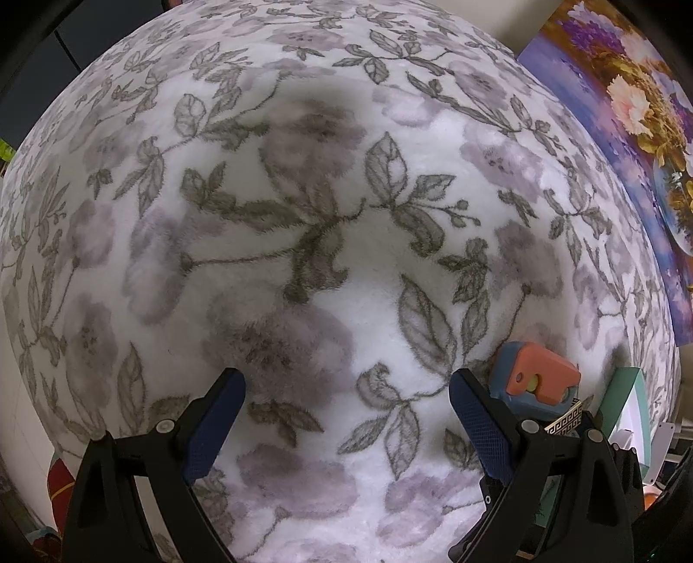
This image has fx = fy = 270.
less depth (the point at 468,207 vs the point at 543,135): The point at 468,207.
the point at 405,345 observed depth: 12.9cm.
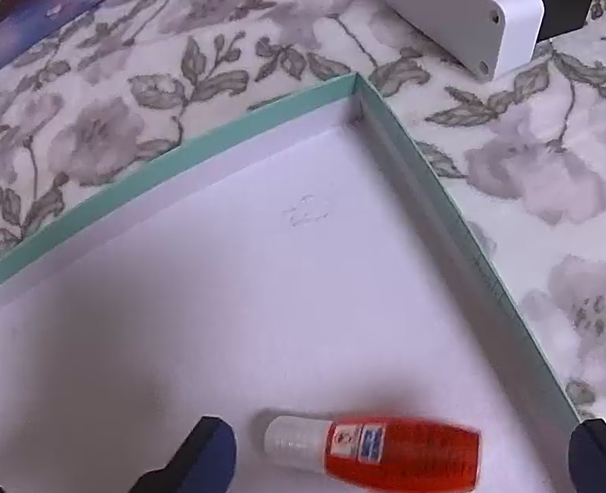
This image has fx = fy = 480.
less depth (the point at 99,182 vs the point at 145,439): The point at 145,439.
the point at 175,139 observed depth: 25.9cm.
